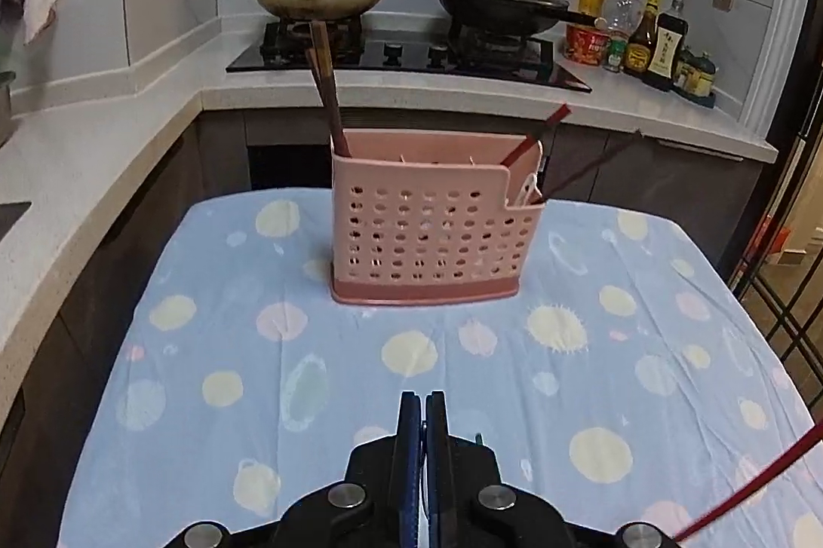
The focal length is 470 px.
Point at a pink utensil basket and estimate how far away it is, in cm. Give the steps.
Pixel: (428, 221)
Edge pixels: (333, 216), (538, 219)
Span in the image = sqrt((538 - 333)**2 + (219 - 216)**2) = 205 px
Real span ~ 17.9 cm
Distance from the camera = focal length * real span / span in the image = 470 * 17.9 / 205 = 41.0 cm
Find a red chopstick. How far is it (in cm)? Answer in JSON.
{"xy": [557, 115], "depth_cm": 31.4}
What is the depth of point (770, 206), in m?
0.988
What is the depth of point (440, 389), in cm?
36.1
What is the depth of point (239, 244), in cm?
46.7
